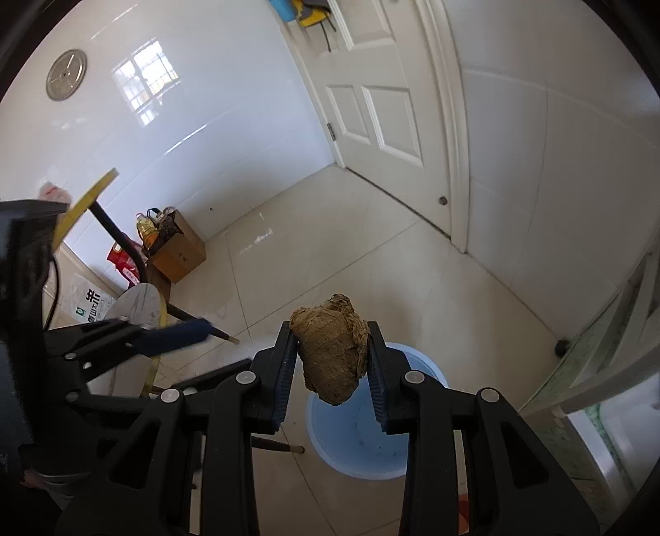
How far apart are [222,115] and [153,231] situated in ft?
2.178

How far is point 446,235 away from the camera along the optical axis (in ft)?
2.713

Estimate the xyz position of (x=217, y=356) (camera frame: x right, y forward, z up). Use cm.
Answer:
(-40.7, 83.4, -33.0)

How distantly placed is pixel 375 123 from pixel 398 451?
39.02 inches

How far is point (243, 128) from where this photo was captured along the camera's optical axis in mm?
1089

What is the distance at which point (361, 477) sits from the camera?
0.284 metres

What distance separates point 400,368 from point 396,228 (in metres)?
0.894

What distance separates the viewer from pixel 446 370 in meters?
0.565

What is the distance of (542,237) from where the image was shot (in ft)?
1.354

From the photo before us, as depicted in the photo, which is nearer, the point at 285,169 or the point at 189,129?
the point at 189,129

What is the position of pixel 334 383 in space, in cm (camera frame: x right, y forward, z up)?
(0.2, 9.8, -4.8)

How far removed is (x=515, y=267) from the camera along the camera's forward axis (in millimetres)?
551

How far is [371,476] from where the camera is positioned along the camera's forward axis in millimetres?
281

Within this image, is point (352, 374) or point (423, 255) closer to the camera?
point (352, 374)

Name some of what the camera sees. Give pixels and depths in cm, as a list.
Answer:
- cardboard box (177, 252): 113.5 cm
- brown crumpled paper wad (332, 355): 10.1 cm

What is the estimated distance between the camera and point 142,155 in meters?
0.917

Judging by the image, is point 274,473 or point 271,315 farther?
point 271,315

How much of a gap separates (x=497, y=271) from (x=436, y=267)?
19.9 centimetres
